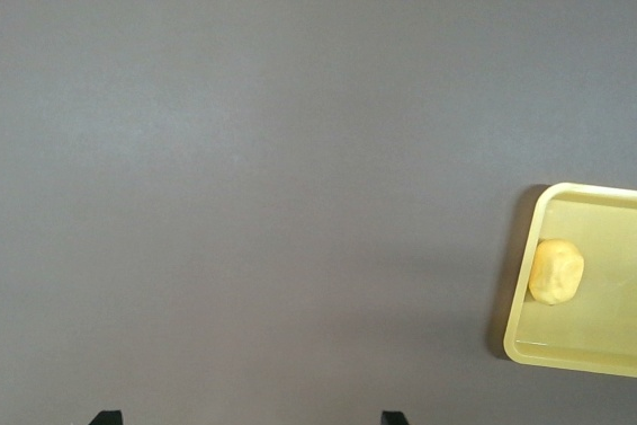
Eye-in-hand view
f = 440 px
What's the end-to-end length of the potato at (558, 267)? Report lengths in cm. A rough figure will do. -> Around 9 centimetres
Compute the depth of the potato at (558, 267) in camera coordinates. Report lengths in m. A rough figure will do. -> Around 0.58 metres
